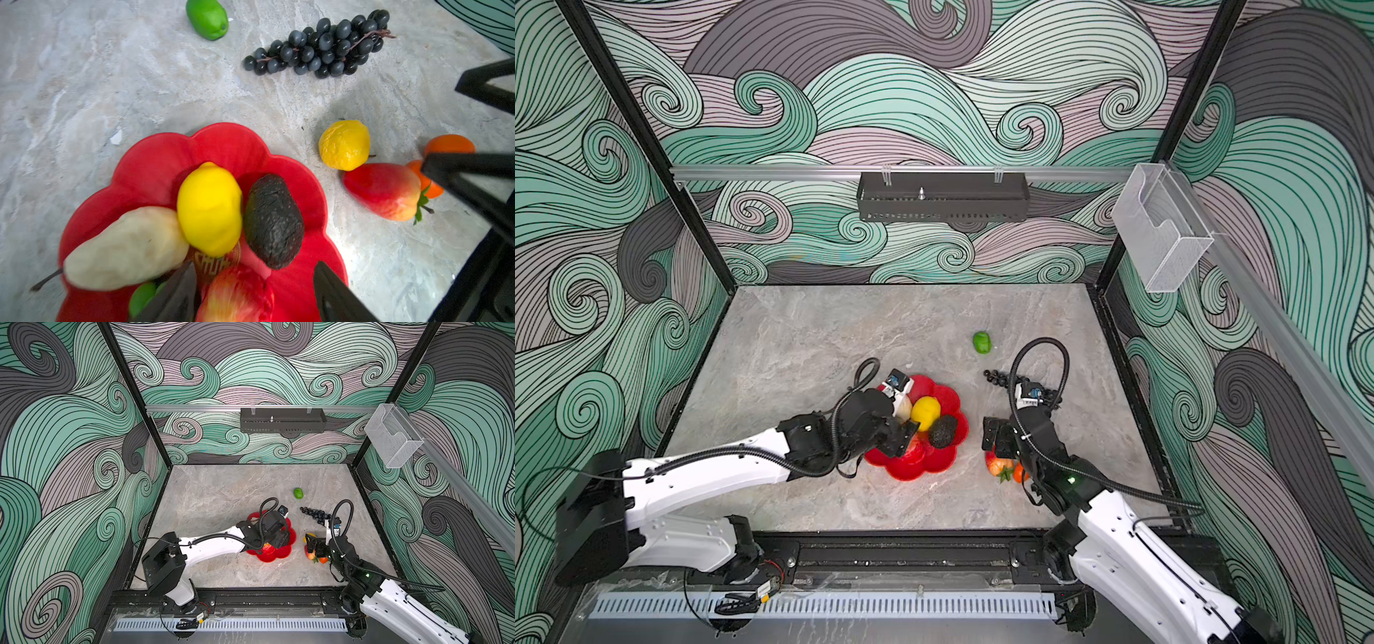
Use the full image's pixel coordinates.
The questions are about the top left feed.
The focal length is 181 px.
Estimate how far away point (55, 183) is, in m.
0.224
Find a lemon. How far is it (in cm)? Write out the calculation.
Location: (208, 208)
Edges: (176, 209), (241, 210)
Apparent size = √((241 - 176)² + (210 - 209)²) = 65 px
True size ≈ 5.8 cm
Distance from the camera = focal length × true size / apparent size = 181 × 5.8 / 65 = 16.2 cm
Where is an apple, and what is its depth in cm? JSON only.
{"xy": [237, 292], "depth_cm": 14.2}
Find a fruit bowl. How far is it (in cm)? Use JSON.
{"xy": [223, 136], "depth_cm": 19.8}
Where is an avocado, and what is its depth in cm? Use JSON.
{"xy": [272, 220], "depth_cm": 16.0}
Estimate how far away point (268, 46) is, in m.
0.288
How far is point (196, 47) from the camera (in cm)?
28.3
